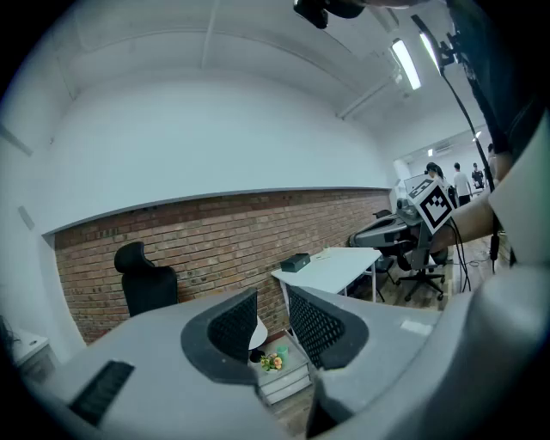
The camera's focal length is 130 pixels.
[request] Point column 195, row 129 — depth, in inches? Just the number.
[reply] 32.4
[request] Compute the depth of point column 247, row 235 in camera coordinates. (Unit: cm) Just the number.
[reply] 105.5
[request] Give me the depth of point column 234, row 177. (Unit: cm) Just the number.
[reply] 92.5
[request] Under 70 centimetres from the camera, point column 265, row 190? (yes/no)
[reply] no
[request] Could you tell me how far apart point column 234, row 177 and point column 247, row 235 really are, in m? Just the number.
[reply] 0.476
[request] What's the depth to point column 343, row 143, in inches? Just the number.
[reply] 68.5
